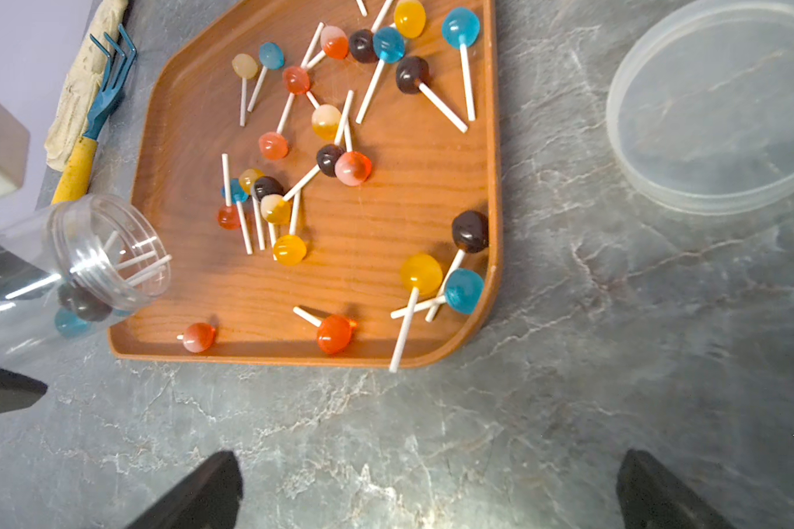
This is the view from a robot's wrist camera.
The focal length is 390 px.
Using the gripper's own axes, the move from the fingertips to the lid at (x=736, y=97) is nine centimetres to the right, eight centimetres up and five centimetres forward.
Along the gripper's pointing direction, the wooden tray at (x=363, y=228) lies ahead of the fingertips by ten centimetres.
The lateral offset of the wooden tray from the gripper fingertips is three centimetres to the left.
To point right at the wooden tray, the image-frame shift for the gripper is up.
